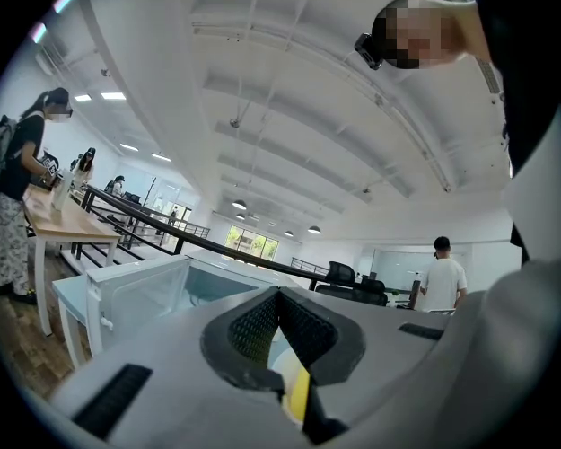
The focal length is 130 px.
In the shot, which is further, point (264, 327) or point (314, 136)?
point (314, 136)

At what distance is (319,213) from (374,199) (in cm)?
247.8

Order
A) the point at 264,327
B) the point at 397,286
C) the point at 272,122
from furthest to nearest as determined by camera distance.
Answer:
the point at 397,286 > the point at 272,122 > the point at 264,327

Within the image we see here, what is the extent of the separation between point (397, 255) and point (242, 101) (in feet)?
22.560

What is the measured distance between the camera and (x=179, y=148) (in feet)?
7.981

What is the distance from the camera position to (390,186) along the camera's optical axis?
3082mm

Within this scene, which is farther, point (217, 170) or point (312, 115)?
point (217, 170)

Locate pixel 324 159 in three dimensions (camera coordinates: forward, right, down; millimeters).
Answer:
(3302, 1170, -1728)

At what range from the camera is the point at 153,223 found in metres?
0.909

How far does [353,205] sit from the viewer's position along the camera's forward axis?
15.653 feet

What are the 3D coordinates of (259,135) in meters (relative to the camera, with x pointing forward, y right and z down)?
(3.012, -0.513, -2.244)

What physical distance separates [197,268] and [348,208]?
5.669 metres

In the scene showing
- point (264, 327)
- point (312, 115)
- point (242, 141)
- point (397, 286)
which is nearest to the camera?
point (264, 327)

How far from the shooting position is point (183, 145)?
249.7 centimetres

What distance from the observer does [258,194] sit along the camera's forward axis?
5675 millimetres

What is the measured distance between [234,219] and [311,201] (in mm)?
3531

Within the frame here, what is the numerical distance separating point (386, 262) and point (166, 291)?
256.44 inches

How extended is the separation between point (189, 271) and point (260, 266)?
0.841 metres

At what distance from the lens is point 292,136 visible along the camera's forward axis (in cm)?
290.5

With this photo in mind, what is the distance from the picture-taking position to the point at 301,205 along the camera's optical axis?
5.765m

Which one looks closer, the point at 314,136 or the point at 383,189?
the point at 314,136

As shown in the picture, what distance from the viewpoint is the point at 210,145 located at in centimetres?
355.3

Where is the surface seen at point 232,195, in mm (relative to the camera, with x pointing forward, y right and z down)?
(6050, -2265, -1366)
